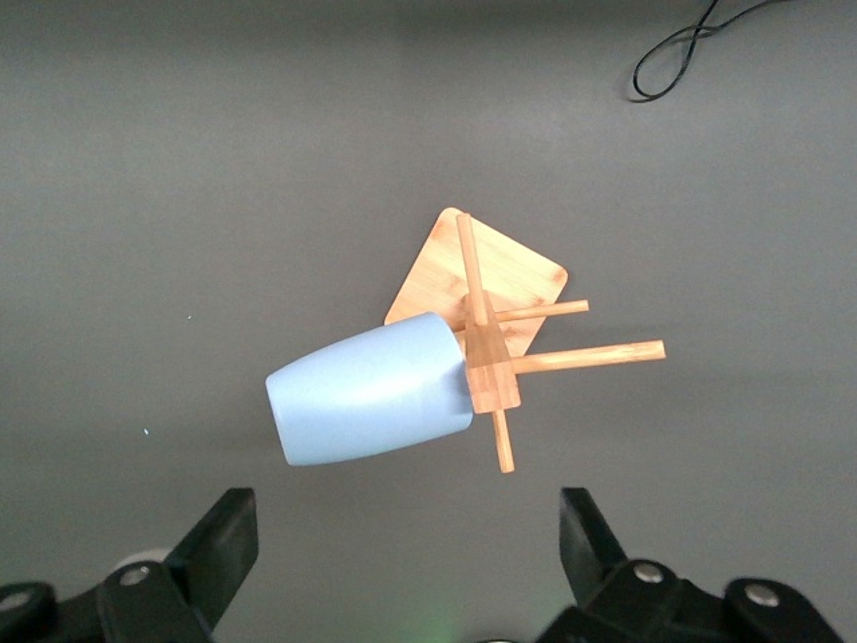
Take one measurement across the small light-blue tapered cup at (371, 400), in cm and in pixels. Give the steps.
Real size ≈ 6.9 cm
Edges: (354, 336), (386, 451)
Apparent size = √((386 − 354)² + (451 − 336)²) = 119 px
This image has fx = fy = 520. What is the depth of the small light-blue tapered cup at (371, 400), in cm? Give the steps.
Distance from the camera = focal length × real size / apparent size = 520 × 6.9 / 119 = 30.2 cm
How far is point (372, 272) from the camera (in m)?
0.61
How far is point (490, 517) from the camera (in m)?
0.65
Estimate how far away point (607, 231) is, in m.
0.59
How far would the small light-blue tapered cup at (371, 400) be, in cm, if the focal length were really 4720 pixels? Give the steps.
Distance from the camera = focal length × real size / apparent size = 4720 × 6.9 / 119 = 273.7 cm
